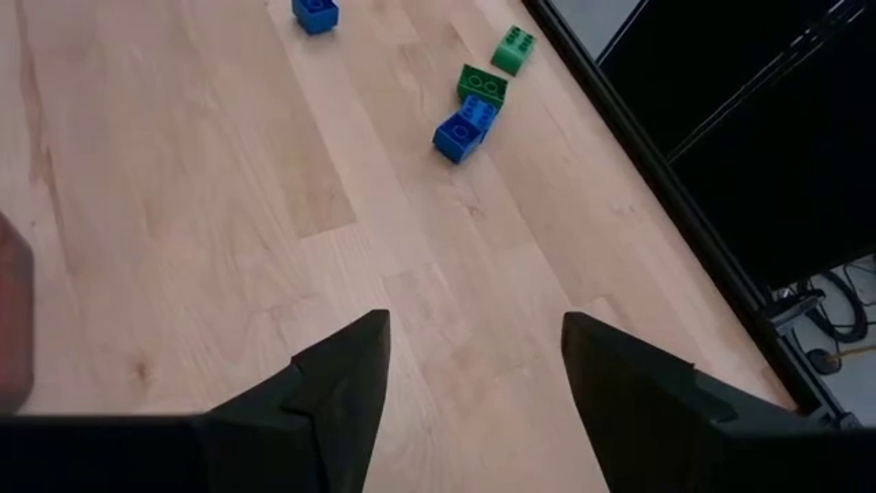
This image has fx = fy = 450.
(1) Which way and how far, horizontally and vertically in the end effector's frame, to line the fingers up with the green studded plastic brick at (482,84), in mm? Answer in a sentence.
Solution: Move the gripper 30 millimeters right and 56 millimeters up.
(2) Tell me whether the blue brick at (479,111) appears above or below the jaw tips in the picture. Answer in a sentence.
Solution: The blue brick at (479,111) appears above the jaw tips in the picture.
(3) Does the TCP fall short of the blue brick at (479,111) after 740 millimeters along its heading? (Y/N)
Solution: N
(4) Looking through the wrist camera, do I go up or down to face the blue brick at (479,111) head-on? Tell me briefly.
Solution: Direction: up.
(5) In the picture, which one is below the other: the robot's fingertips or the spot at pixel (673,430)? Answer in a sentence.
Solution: In the picture, the spot at pixel (673,430) is below the robot's fingertips.
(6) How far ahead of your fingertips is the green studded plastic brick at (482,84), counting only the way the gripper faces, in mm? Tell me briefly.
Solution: 368 millimeters forward.
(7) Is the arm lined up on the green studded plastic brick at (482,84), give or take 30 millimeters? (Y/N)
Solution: N
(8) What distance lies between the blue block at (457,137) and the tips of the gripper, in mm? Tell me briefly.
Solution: 301 millimeters, roughly.
